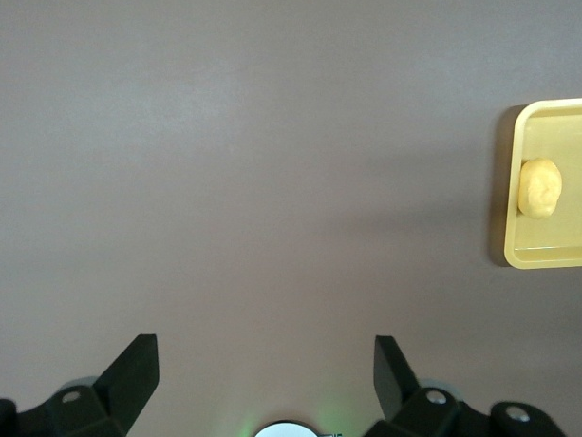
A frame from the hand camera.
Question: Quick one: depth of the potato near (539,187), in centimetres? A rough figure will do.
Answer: I'd estimate 55 centimetres.

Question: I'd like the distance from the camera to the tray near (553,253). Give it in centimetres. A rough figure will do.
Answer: Roughly 60 centimetres.

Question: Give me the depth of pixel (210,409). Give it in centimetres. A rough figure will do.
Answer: It's about 70 centimetres away.

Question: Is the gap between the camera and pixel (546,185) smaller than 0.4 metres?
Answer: no

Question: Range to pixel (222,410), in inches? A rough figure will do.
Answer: Looks like 27 inches.

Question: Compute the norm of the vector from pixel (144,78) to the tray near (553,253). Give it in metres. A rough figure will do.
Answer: That's roughly 0.72 metres.

